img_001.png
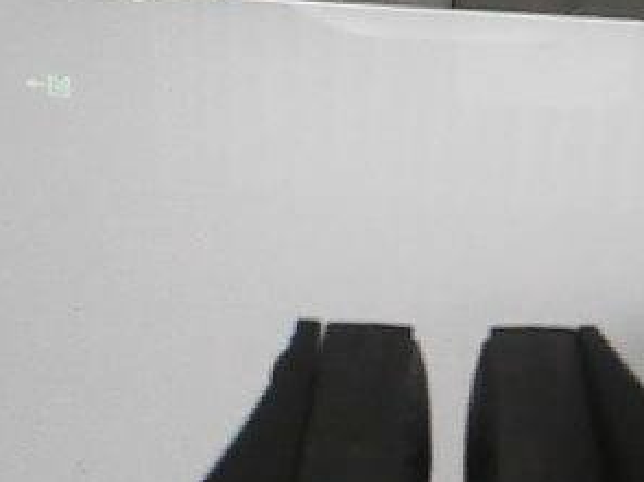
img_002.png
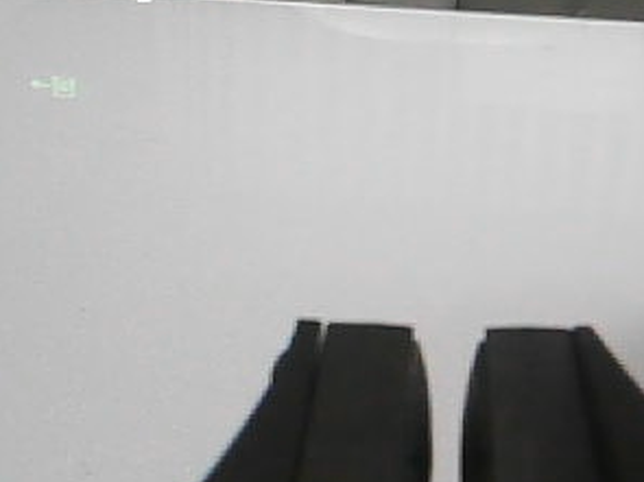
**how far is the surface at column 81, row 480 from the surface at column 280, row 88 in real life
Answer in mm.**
Going straight from the surface at column 280, row 88 to the surface at column 81, row 480 covers 360 millimeters.

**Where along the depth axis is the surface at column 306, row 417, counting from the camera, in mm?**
In this image, the depth of the surface at column 306, row 417 is roughly 97 millimeters.

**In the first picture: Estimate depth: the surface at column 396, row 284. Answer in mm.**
The depth of the surface at column 396, row 284 is 483 millimeters.

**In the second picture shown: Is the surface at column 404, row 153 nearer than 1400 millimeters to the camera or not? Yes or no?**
Yes

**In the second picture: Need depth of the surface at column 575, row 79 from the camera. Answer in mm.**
The distance between the lens and the surface at column 575, row 79 is 714 millimeters.

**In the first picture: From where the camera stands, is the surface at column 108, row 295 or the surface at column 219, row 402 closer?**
Between the surface at column 219, row 402 and the surface at column 108, row 295, the nearer to the camera turns out to be the surface at column 219, row 402.

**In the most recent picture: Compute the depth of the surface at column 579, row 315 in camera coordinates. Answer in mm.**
The estimated depth of the surface at column 579, row 315 from the camera is 461 millimeters.

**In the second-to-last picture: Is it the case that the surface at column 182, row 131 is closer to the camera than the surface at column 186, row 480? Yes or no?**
No

